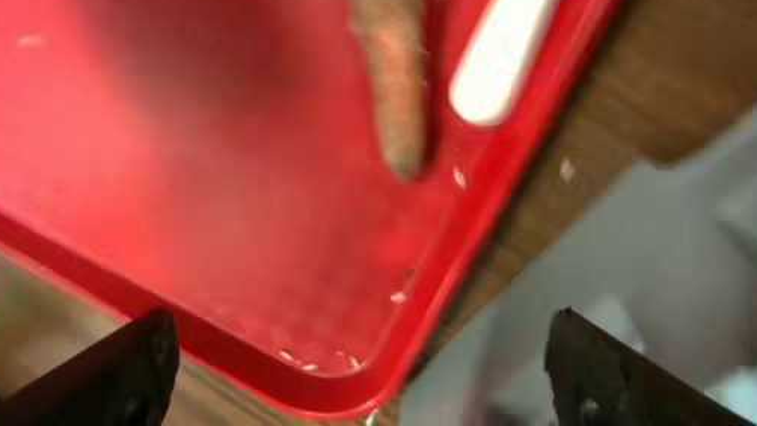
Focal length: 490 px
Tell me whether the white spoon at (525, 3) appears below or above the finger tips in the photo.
In the photo, the white spoon at (525, 3) is above the finger tips.
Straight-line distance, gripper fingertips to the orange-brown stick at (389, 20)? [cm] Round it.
Distance is 12 cm.
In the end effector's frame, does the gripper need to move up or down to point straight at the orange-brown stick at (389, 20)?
It's up in the gripper's frame.
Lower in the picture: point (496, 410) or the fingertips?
Point (496, 410) is lower in the picture.
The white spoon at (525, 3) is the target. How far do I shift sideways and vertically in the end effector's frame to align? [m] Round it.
You'd move 0.06 m to the right and 0.05 m up.
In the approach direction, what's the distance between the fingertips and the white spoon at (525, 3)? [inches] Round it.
About 4 in along the axis.
